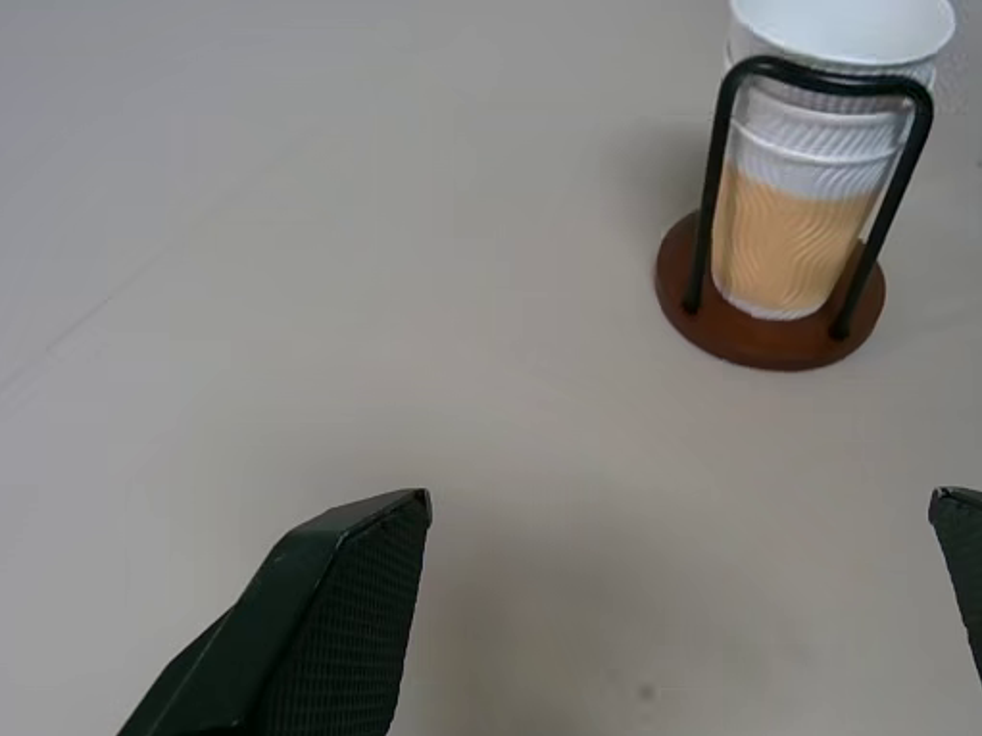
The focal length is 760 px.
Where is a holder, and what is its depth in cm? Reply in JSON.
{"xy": [819, 339], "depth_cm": 32.4}
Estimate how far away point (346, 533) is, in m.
0.078
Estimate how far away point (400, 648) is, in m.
0.092
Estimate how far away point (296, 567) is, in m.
0.073
